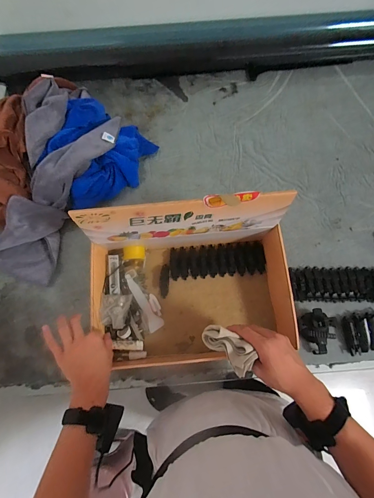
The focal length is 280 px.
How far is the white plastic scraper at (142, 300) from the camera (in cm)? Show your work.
Edge pixels: (125, 274), (157, 330)
Real span ≈ 15.5 cm
Span in pixels = √((157 − 125)² + (330 − 274)²) = 64 px
Depth = focal length × real span / span in pixels = 280 × 15.5 / 64 = 67.8 cm
